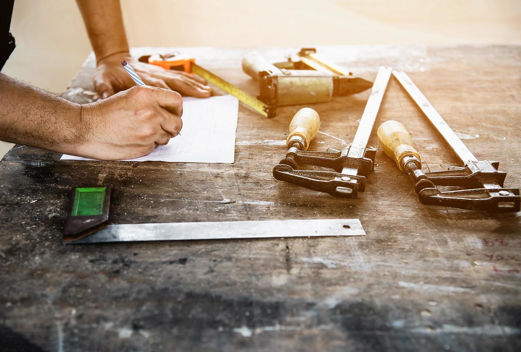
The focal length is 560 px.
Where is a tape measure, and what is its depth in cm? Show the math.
Pixel: (211, 79)
Edge pixels: (151, 55), (275, 112)
Apparent span = √((275 − 151)² + (112 − 55)²) = 136 px
Physical span ≈ 18.8 cm
Depth = focal length × physical span ÷ apparent span = 560 × 18.8 ÷ 136 = 77.4 cm
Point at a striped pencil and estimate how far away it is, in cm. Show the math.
Pixel: (133, 75)
Edge pixels: (122, 61), (180, 134)
Apparent span = √((180 − 122)² + (134 − 61)²) = 93 px
Physical span ≈ 10.0 cm
Depth = focal length × physical span ÷ apparent span = 560 × 10.0 ÷ 93 = 60.2 cm
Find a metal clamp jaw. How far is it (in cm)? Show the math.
Pixel: (327, 176)
Edge pixels: (274, 168), (371, 170)
Apparent span = √((371 − 274)² + (170 − 168)²) = 97 px
Physical span ≈ 9.4 cm
Depth = focal length × physical span ÷ apparent span = 560 × 9.4 ÷ 97 = 54.3 cm
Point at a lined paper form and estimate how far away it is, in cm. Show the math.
Pixel: (198, 134)
Edge pixels: (62, 159), (236, 118)
Apparent span = √((236 − 62)² + (159 − 118)²) = 179 px
Physical span ≈ 20.2 cm
Depth = focal length × physical span ÷ apparent span = 560 × 20.2 ÷ 179 = 63.2 cm
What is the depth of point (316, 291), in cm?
43.9
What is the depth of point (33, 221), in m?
0.498
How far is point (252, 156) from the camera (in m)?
0.594
